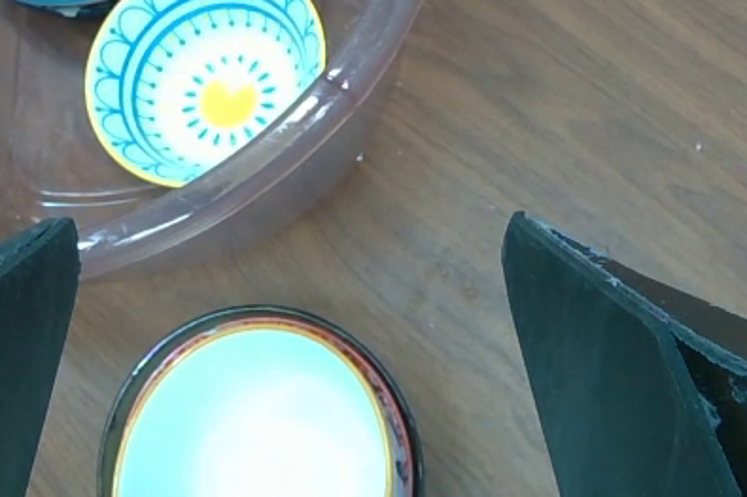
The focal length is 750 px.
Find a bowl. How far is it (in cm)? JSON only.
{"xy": [261, 445], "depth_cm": 30.3}
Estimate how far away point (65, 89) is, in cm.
43.3
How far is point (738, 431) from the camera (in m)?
0.07
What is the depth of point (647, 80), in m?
0.37
